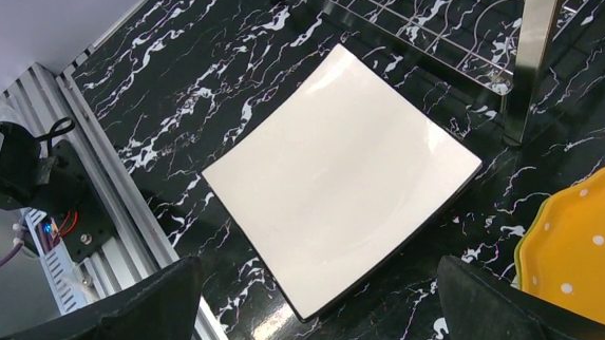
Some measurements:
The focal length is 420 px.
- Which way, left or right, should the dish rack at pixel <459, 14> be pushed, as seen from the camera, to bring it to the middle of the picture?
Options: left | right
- left
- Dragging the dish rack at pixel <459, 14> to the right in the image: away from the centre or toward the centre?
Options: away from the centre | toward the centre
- away from the centre
